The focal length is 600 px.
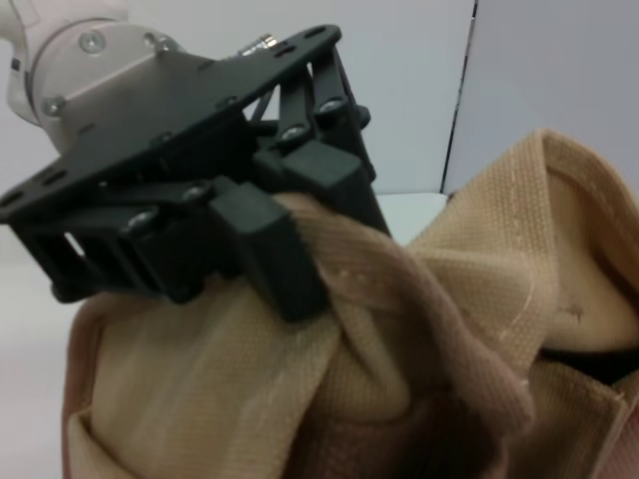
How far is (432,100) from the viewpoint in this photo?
76.5 cm

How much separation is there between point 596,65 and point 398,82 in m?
0.23

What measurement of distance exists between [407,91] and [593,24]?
0.757ft

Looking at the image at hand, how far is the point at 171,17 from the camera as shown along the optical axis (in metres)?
0.64

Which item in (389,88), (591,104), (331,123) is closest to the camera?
(331,123)

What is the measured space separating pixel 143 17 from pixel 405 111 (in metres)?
0.33

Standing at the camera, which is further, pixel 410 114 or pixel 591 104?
pixel 410 114

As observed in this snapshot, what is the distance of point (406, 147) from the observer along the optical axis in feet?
2.59

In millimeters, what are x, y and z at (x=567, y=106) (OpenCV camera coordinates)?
(248, -139, 626)

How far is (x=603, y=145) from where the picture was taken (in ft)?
1.94

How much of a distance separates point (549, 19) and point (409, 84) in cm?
17.5

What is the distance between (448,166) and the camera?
827 millimetres

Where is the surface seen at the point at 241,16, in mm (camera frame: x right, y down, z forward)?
(-92, -244, 660)

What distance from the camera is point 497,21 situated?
0.71m

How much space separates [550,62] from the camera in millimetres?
642

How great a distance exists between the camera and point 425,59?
0.73m

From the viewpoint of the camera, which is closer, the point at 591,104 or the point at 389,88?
the point at 591,104

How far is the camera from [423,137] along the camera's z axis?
789mm

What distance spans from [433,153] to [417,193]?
0.06 metres

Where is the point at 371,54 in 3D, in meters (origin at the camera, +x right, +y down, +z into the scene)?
(0.054, -0.220, 0.716)

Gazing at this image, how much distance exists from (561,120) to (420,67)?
18.6 cm

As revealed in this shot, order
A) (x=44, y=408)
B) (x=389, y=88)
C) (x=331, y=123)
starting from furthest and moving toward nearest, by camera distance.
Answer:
1. (x=389, y=88)
2. (x=44, y=408)
3. (x=331, y=123)
